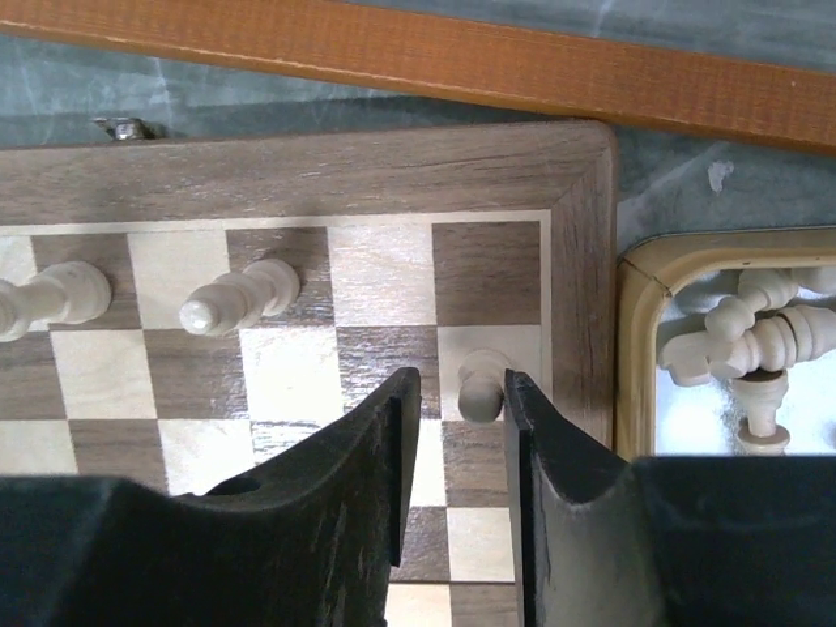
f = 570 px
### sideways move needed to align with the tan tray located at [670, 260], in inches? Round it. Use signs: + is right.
2

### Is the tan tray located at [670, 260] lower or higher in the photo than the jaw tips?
higher

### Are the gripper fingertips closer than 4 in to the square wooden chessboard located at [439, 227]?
yes

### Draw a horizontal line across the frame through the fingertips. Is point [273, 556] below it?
yes

